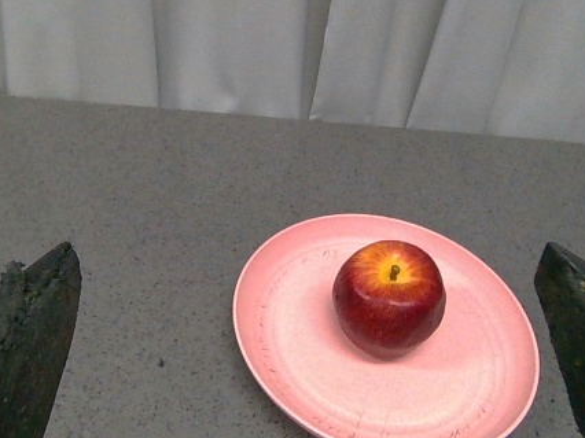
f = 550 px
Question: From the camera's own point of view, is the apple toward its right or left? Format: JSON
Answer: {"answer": "right"}

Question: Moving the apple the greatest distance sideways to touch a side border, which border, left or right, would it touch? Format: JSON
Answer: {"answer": "left"}

